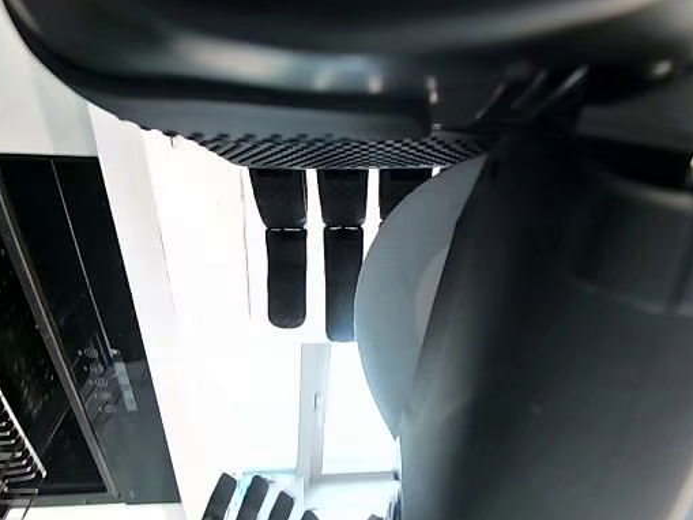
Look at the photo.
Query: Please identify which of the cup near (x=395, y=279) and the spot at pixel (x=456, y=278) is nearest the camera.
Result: The spot at pixel (x=456, y=278), by the look of it.
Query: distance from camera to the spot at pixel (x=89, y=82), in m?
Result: Roughly 0.057 m from the viewpoint.
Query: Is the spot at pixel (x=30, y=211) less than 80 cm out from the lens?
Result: Yep.
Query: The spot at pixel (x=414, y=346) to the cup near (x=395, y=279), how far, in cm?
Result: About 1.4 cm, straight-line.
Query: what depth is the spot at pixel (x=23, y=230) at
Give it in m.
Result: 0.422 m from the camera.
